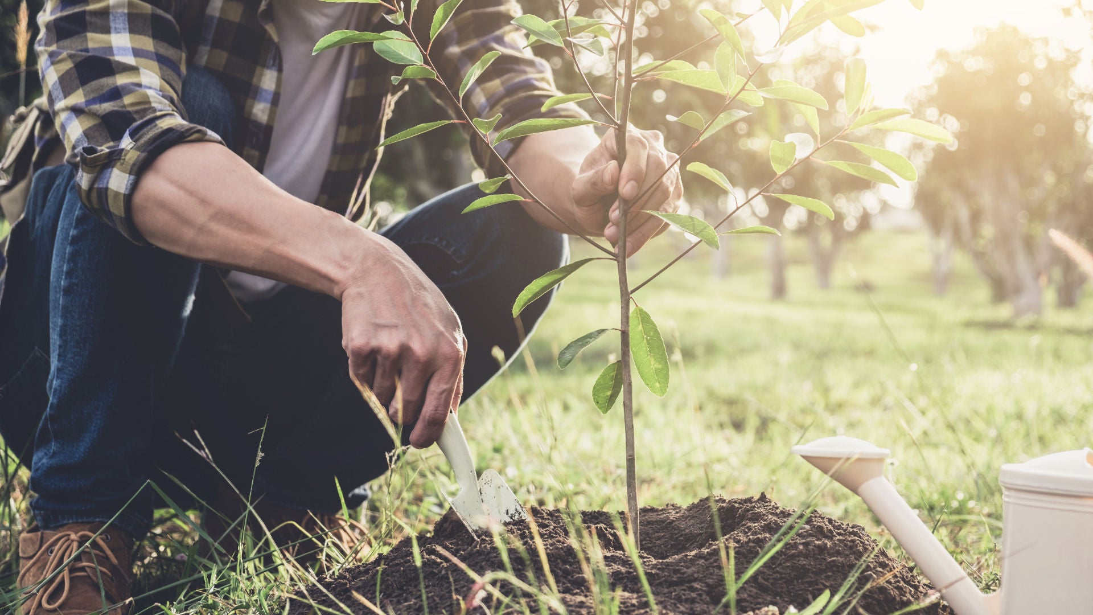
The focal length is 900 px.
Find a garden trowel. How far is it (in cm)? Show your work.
Pixel: (476, 488)
Opposite edges: (444, 425), (497, 522)
Apparent size = √((497 − 444)² + (522 − 425)²) = 111 px
True size ≈ 10.5 cm
Depth = focal length × true size / apparent size = 900 × 10.5 / 111 = 85.1 cm
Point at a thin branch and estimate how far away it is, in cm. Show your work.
Pixel: (501, 158)
Opposite edges: (407, 28), (612, 256)
Apparent size = √((612 − 407)² + (256 − 28)²) = 307 px
True size ≈ 26.9 cm
Depth = focal length × true size / apparent size = 900 × 26.9 / 307 = 78.9 cm
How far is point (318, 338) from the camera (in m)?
1.21
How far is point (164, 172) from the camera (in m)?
0.82
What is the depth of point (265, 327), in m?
1.21
